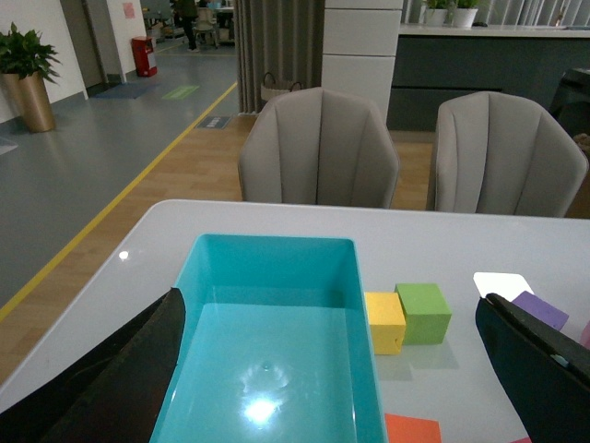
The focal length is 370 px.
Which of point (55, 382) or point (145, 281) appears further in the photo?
point (145, 281)

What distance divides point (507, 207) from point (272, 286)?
30.06 inches

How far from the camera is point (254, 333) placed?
0.533 m

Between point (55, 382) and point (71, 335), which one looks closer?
point (55, 382)

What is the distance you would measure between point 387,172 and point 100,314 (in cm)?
73.8

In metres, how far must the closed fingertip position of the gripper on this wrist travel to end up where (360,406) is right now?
0.354

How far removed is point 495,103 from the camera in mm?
972

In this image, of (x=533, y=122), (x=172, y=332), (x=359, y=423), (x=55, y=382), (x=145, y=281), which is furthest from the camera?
(x=533, y=122)

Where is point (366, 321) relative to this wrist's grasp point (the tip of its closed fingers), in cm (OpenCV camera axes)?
(7.2, 8.5, 31.1)

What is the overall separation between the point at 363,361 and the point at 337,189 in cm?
67.2

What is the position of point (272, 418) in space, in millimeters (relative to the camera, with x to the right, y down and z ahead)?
(-26, 223, 427)

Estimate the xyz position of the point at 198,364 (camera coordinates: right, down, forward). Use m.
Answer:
(-0.128, 0.183, 0.489)

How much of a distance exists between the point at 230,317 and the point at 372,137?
0.632m

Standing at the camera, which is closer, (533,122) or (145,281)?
(145,281)

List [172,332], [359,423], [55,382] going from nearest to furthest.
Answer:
1. [55,382]
2. [172,332]
3. [359,423]

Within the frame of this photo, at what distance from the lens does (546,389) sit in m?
0.077

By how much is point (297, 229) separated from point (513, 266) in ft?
1.425

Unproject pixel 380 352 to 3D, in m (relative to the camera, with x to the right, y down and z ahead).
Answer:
(0.117, 0.170, 0.500)

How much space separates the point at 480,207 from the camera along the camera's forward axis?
1017 millimetres

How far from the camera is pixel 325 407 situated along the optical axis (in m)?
0.437

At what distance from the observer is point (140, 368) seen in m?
0.077

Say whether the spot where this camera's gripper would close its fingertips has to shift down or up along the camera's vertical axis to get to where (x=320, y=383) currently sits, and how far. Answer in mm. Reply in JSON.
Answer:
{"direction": "down", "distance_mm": 177}

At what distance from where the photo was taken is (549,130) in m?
0.960

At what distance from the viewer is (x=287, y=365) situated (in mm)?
489

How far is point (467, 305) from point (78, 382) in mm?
621

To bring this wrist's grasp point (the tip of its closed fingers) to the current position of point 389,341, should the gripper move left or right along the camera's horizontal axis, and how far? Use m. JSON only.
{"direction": "right", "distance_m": 0.118}

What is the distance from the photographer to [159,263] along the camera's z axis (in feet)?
2.228
